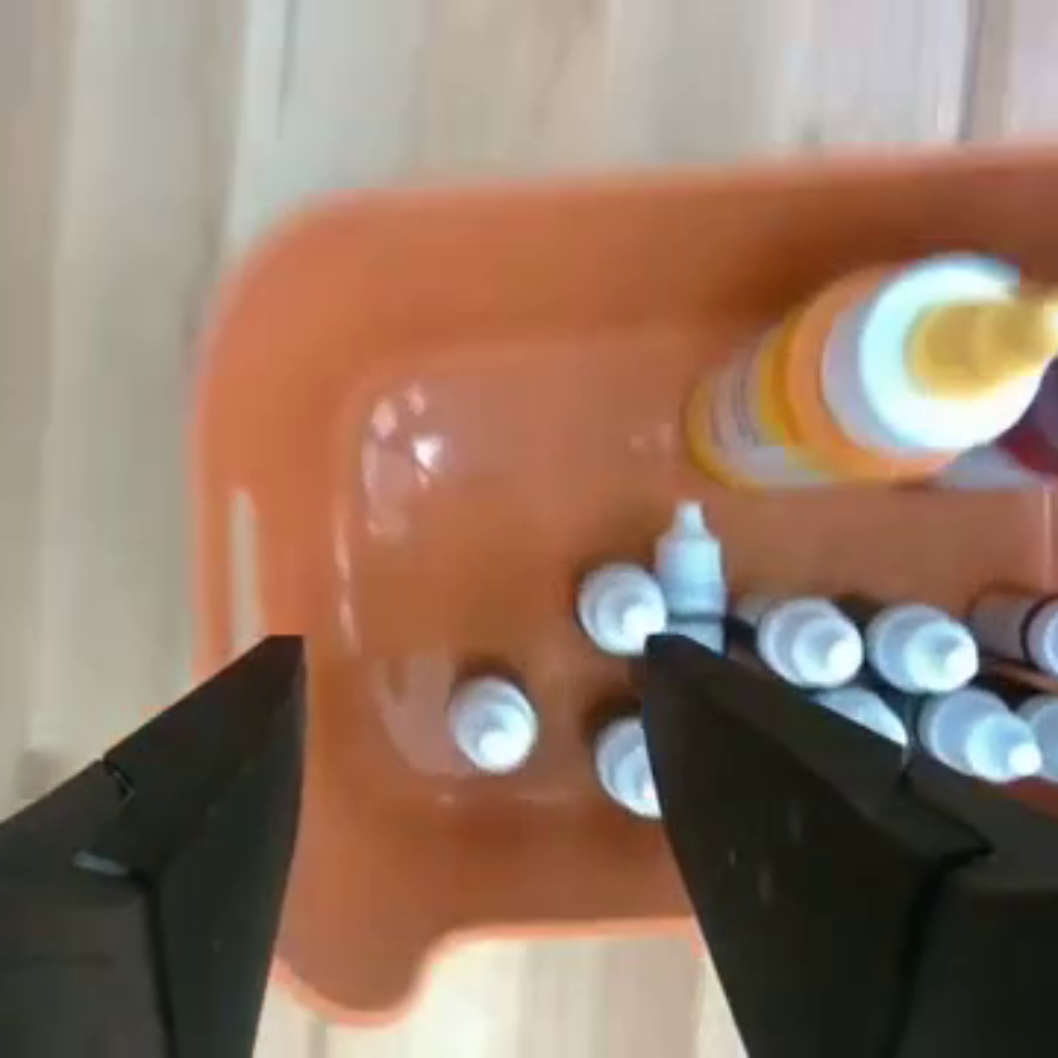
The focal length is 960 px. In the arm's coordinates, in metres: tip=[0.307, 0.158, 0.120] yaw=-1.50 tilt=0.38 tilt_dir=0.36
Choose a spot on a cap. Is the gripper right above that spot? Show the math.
Cap: pixel (985, 342)
Spot straight below the gripper: (508, 603)
Gap right in the picture ~ 0.065 m
Gap up in the picture ~ 0.042 m
Picture right, in the arm's axes = (cos(yaw), sin(yaw)) = (cos(-1.50), sin(-1.50)) = (0.071, -0.997)
Picture up, in the arm's axes = (-sin(yaw), cos(yaw)) = (0.997, 0.071)
Move = gap right * picture right + gap up * picture up = 0.065 * (0.071, -0.997) + 0.042 * (0.997, 0.071) = (0.046, -0.062) m
Target = tip + move = (0.307, 0.158) + (0.046, -0.062) = (0.353, 0.096) m
Distance to move = sqrt(0.046**2 + (-0.062)**2) = 0.077 m
Lined up (within 0.02 m)? 0.077 >= 0.02, so no
